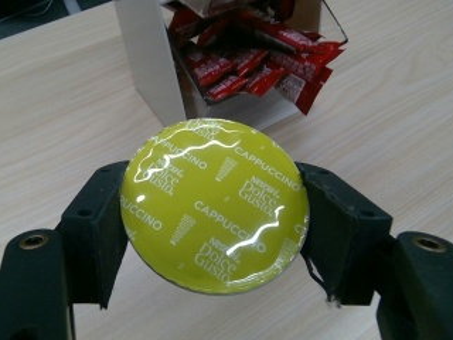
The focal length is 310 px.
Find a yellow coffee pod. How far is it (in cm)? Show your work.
Position in the image: (215, 201)
Edges: (121, 206), (307, 206)
Apparent size = 307 - 121 = 186 px
Real size: about 5.2 cm
Depth = focal length * real size / apparent size = 310 * 5.2 / 186 = 8.7 cm
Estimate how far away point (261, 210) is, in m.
0.08
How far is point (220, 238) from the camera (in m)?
0.08
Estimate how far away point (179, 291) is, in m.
0.21
